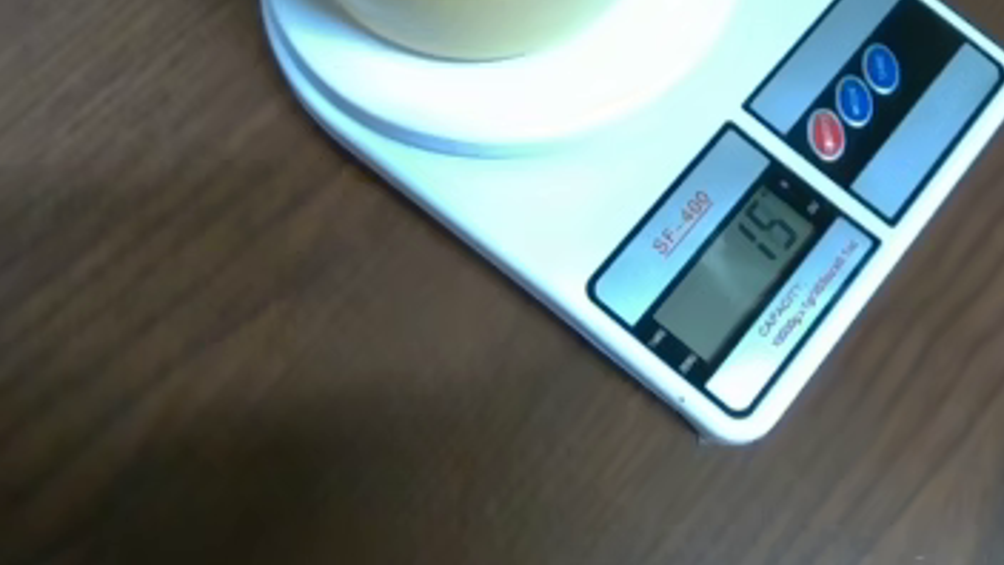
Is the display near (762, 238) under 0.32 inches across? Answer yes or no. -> no
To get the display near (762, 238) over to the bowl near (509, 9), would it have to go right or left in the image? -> left
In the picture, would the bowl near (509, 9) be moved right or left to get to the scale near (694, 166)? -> right
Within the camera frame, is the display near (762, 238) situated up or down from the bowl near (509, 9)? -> down
